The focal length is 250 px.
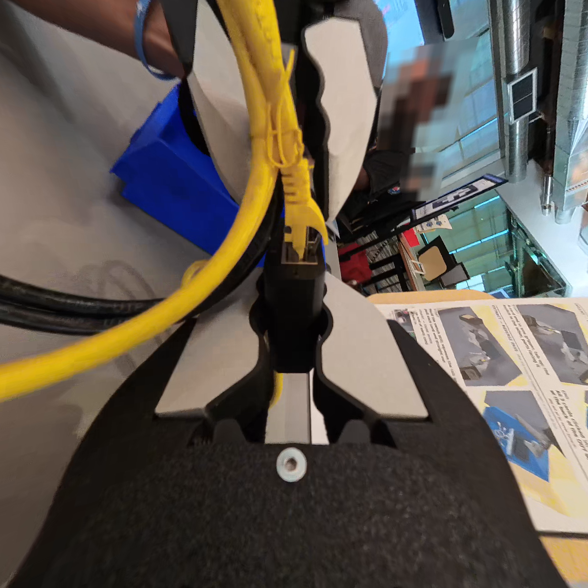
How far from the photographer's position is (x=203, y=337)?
84mm

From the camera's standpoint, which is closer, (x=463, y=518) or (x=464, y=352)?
(x=463, y=518)

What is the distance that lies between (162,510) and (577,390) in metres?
0.49

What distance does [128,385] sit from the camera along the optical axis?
0.222ft

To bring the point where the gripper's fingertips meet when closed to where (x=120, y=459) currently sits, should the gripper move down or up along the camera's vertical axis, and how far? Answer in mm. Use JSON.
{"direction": "down", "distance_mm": 46}

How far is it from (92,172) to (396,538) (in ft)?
1.19

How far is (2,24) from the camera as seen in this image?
0.797ft

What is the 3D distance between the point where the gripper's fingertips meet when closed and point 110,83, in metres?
0.40

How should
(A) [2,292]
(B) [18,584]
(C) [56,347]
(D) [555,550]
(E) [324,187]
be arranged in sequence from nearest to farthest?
(B) [18,584] → (A) [2,292] → (E) [324,187] → (C) [56,347] → (D) [555,550]

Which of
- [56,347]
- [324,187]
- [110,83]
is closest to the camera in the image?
[324,187]

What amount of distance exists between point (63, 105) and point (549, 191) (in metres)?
6.19

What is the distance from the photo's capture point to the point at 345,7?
11.1 cm

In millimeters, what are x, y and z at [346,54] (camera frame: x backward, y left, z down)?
(-103, -22, -100)

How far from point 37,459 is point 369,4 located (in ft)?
1.06

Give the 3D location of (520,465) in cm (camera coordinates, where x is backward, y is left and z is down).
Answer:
(-28.5, -26.1, 19.9)

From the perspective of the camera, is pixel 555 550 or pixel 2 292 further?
pixel 555 550

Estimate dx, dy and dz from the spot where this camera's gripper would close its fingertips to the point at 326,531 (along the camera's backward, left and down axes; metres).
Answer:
(0.102, -0.006, 0.050)

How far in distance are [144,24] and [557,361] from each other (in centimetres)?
58.7

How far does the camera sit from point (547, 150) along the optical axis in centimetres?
413.5

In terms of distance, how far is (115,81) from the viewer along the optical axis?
33.1 cm

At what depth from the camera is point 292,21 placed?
11.6cm

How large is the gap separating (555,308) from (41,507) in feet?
2.07

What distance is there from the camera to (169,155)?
22.8 cm

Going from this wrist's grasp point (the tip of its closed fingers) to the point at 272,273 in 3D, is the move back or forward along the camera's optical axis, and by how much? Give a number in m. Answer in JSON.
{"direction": "back", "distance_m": 0.059}

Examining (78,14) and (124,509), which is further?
(78,14)

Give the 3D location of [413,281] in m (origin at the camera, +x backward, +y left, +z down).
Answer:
(-2.369, -1.148, -0.122)

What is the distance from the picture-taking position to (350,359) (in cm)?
7.7
